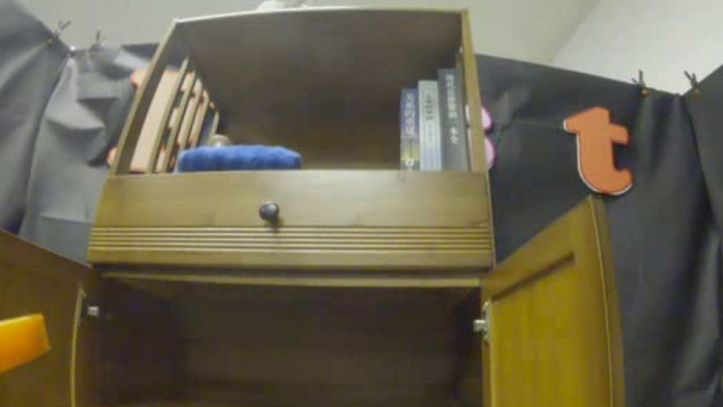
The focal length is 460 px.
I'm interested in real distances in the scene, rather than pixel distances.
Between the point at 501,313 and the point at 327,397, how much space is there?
536 millimetres

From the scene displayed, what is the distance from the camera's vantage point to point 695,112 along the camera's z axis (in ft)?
3.798

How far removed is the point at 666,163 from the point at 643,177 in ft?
0.356

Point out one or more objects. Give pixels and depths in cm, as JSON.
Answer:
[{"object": "wooden shoe cabinet", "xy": [288, 223], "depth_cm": 58.6}]

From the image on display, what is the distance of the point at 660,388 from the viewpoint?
851mm

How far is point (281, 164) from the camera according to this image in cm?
66.5

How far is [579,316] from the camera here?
28.1cm

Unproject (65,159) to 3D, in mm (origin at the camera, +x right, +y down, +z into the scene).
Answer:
(-785, -153, 991)

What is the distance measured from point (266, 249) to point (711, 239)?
1181mm

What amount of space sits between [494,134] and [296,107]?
53.8 cm

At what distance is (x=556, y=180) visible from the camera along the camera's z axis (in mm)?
1134

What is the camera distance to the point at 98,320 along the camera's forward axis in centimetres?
55.9

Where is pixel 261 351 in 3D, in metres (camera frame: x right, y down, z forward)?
(-0.214, 0.340, 0.866)

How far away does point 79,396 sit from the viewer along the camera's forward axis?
471 millimetres

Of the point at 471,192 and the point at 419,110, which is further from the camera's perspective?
the point at 419,110

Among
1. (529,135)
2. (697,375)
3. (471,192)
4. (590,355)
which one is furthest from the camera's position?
(529,135)

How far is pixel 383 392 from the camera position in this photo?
84.5 centimetres

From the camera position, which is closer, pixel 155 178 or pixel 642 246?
pixel 155 178
